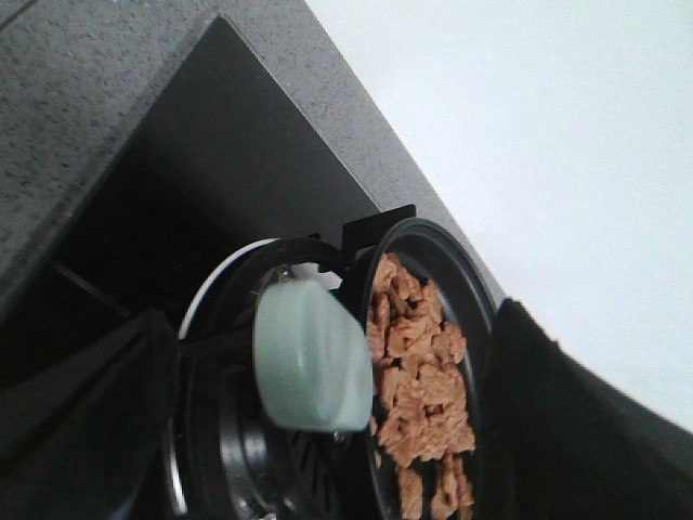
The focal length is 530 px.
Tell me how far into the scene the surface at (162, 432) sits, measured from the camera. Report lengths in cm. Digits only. 10.0
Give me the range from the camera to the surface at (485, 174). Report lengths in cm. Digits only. 49.1
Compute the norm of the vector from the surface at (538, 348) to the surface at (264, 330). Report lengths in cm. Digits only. 5.1
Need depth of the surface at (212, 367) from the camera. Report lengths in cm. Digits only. 21.6
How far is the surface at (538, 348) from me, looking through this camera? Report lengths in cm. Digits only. 9.1
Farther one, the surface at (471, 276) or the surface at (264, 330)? surface at (471, 276)
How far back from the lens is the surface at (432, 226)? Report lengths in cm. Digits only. 26.8
